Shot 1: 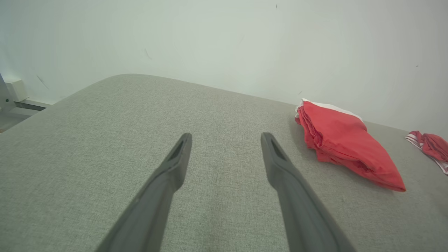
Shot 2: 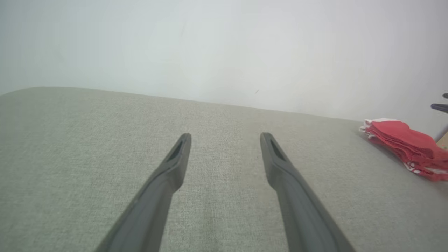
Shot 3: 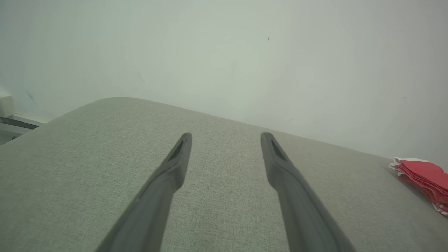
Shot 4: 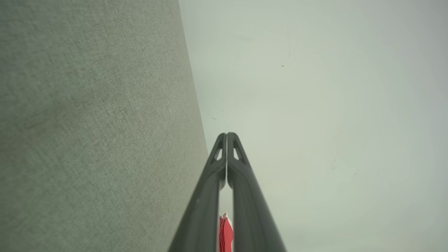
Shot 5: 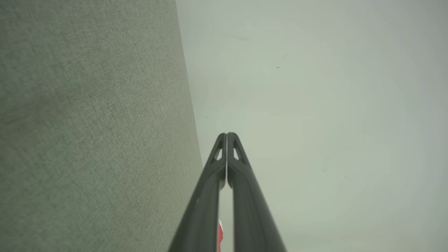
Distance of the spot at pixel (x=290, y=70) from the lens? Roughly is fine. 537 mm
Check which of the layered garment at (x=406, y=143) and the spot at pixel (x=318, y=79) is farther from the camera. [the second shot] the spot at pixel (x=318, y=79)
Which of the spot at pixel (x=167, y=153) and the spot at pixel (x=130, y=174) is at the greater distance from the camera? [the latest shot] the spot at pixel (x=167, y=153)
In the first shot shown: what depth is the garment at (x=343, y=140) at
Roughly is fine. 278 mm
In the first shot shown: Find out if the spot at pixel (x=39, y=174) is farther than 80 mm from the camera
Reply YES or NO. YES
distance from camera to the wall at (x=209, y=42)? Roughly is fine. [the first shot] 588 mm
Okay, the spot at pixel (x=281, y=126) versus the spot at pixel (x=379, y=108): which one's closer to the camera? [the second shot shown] the spot at pixel (x=281, y=126)
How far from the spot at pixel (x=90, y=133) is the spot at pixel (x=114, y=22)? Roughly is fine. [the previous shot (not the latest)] 116 mm
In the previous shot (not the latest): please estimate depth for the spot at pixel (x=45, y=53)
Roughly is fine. 106 mm
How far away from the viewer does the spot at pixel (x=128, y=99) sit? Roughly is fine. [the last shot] 192 mm
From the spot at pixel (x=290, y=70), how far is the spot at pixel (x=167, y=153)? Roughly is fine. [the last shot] 457 mm
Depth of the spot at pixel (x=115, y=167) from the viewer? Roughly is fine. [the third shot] 246 mm
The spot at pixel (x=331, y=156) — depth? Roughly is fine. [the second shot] 313 mm
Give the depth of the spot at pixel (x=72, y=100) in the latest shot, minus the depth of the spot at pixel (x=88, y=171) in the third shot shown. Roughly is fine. -103 mm
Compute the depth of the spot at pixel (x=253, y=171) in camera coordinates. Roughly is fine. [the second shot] 237 mm
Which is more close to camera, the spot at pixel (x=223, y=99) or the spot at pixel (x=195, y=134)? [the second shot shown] the spot at pixel (x=195, y=134)
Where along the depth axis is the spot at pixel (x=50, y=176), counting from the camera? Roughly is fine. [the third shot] 211 mm
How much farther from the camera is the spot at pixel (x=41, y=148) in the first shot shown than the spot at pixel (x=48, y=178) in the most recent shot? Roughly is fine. 101 mm
